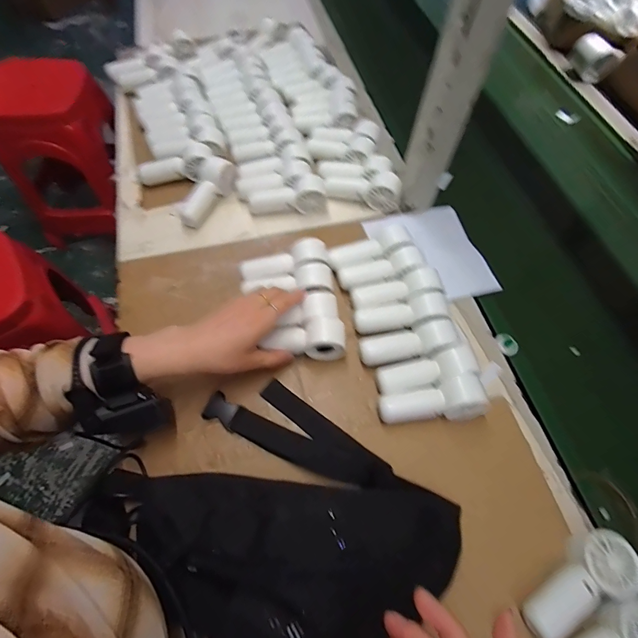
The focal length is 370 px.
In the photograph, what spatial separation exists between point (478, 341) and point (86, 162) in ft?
4.093

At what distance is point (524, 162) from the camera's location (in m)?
0.740

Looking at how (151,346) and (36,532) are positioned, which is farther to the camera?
(151,346)

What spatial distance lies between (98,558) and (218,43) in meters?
0.799

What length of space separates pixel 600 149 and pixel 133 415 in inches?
33.10

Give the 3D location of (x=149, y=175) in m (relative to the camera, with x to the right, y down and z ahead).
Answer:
(-0.249, -0.210, 0.549)

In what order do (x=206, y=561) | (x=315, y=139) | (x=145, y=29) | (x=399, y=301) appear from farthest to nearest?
1. (x=145, y=29)
2. (x=315, y=139)
3. (x=399, y=301)
4. (x=206, y=561)

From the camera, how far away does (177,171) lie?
1.823ft

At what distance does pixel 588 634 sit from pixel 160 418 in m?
0.418

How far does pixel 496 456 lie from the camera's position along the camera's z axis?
0.400 meters

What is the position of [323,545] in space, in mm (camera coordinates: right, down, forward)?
(4, 166, 275)

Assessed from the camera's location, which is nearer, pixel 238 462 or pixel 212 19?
pixel 238 462

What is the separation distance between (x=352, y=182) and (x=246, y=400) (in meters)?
0.338

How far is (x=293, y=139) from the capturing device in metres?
0.560

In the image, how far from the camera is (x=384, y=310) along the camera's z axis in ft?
1.457

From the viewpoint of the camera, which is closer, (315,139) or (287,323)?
(287,323)

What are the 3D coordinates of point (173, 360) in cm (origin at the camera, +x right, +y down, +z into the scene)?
(-13.7, 3.9, 35.3)

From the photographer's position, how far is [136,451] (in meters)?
0.389

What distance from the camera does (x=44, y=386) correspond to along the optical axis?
12.68 inches

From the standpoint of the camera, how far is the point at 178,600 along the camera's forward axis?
0.288 meters

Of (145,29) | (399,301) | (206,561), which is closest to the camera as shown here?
(206,561)

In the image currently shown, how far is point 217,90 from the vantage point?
25.59 inches

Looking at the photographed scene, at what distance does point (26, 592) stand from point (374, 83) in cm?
266.6
